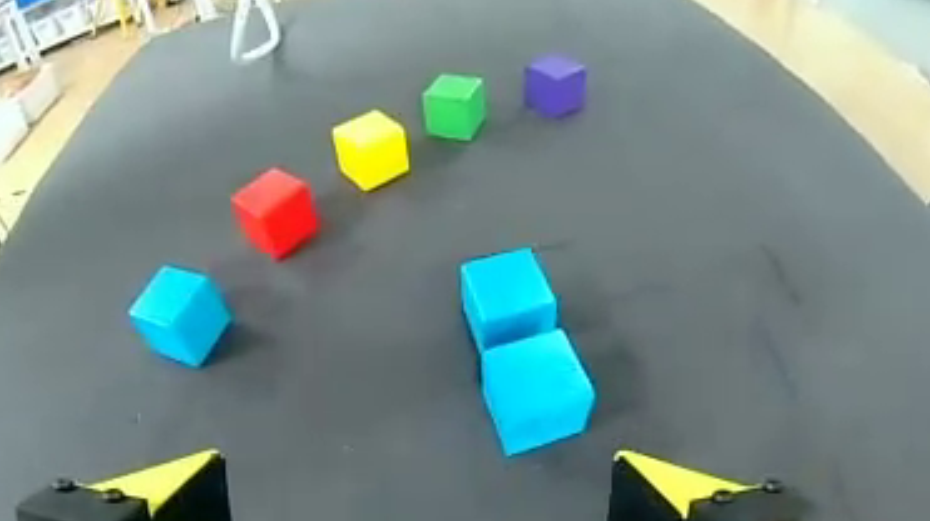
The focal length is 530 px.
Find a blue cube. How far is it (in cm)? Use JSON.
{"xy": [535, 381], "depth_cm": 17.1}
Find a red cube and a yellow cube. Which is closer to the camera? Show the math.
Red cube: pixel (274, 206), depth ~ 24.8 cm
Yellow cube: pixel (374, 154), depth ~ 28.5 cm
Comparison: 24.8 < 28.5
Closer: red cube
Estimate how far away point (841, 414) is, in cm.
17.3
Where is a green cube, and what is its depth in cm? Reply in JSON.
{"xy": [452, 103], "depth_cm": 31.0}
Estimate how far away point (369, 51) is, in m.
0.44
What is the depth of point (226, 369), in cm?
21.9
